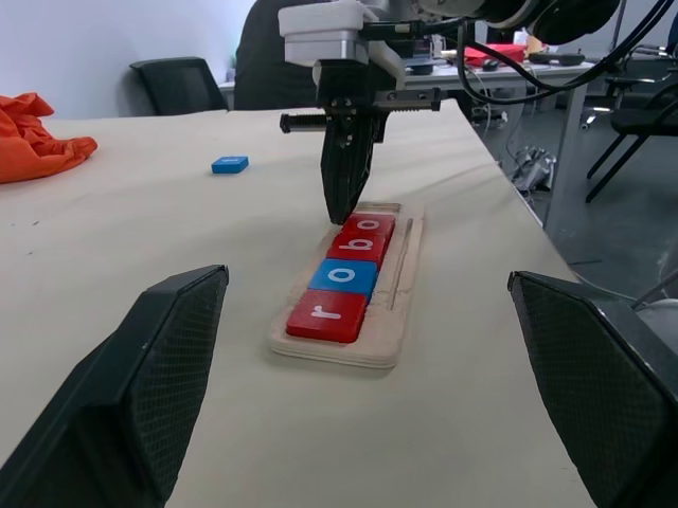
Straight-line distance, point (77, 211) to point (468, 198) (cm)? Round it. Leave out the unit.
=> 35
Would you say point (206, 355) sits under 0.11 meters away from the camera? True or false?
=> True
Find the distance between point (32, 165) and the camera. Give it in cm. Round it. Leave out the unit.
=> 45
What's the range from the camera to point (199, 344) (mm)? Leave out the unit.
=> 81
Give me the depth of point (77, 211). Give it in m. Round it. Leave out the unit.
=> 0.38
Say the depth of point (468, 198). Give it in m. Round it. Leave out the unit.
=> 0.35
